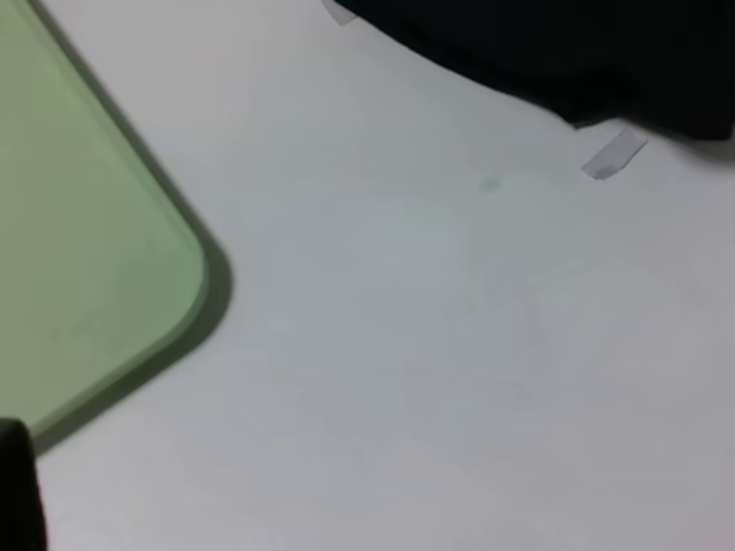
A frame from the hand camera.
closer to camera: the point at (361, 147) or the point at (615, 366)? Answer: The point at (615, 366).
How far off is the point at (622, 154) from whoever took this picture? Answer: 0.416 metres.
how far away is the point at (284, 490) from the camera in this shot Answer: 0.382 metres.
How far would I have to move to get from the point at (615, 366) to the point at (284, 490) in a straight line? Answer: 0.130 metres.
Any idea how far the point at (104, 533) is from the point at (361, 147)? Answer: 0.188 metres.
